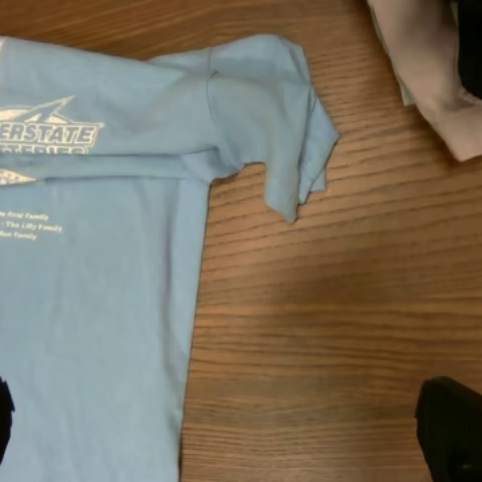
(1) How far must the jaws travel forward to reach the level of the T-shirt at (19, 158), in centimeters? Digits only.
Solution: 28
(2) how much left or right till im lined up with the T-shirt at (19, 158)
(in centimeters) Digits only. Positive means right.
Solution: -16
